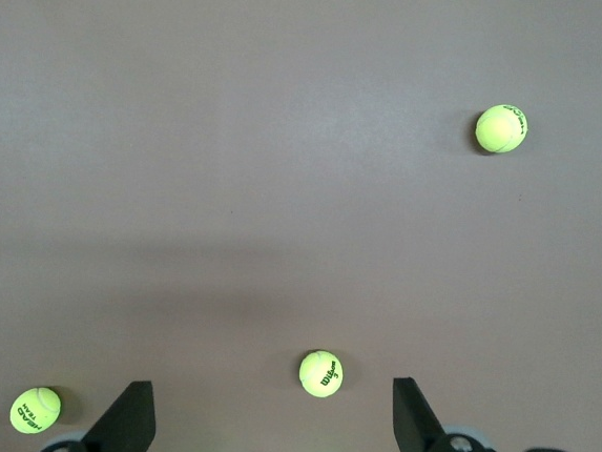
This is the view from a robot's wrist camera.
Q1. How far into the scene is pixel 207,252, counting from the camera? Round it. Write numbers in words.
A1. Sixty-five centimetres.

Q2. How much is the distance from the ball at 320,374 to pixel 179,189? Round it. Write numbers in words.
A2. Thirty-six centimetres.

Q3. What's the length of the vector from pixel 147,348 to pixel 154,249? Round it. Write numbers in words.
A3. Seventeen centimetres.

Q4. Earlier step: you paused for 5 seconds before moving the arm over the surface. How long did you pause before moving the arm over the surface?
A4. I paused for 5 seconds.

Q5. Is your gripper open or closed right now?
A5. It is open.

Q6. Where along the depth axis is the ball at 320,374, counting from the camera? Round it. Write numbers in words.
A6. Sixty-one centimetres.

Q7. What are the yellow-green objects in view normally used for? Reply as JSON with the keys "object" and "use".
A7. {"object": "tennis ball", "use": "playing tennis"}

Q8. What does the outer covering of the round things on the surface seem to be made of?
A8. It seems to be made of fuzzy felt.

